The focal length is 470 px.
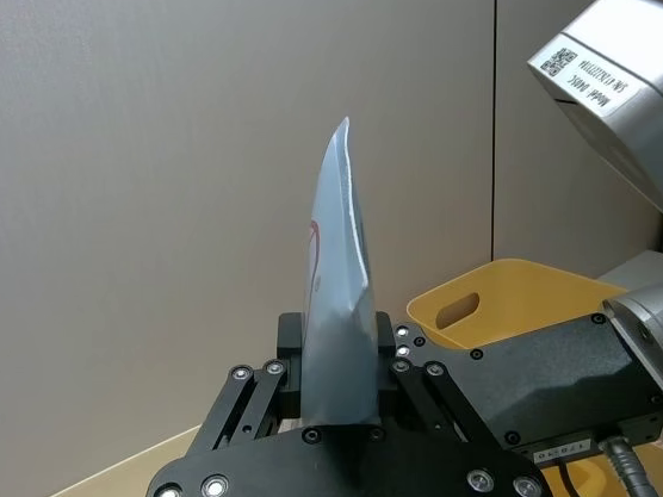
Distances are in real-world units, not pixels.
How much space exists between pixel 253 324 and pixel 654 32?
1.291ft

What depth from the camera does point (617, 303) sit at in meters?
0.183

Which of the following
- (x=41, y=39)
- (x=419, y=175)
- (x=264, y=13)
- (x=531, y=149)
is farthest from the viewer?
(x=531, y=149)

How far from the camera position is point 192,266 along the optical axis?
0.396m

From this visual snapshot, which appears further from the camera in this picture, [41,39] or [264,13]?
[264,13]

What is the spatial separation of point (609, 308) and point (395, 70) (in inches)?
13.32

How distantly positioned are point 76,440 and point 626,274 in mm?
817

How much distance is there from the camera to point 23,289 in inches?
12.96

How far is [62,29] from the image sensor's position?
30.3 centimetres

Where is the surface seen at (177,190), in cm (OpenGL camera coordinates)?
(-12.4, 4.7, -37.2)

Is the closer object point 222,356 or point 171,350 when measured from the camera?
point 171,350

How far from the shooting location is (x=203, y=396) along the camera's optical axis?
434 mm

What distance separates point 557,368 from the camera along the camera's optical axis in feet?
0.587

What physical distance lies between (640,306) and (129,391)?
0.374 metres

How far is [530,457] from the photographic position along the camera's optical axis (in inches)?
6.64

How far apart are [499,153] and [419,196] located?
0.438 ft

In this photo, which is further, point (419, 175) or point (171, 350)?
point (419, 175)

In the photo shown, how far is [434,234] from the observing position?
21.56 inches

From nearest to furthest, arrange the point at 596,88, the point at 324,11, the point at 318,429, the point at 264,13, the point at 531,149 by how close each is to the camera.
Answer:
the point at 596,88 → the point at 318,429 → the point at 264,13 → the point at 324,11 → the point at 531,149

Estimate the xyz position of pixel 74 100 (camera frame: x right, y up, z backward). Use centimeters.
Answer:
(-17.8, 10.3, -31.8)

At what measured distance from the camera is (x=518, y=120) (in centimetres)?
57.8

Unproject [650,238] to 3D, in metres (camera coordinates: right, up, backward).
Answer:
(0.581, 0.018, -0.861)

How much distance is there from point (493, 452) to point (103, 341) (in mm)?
343
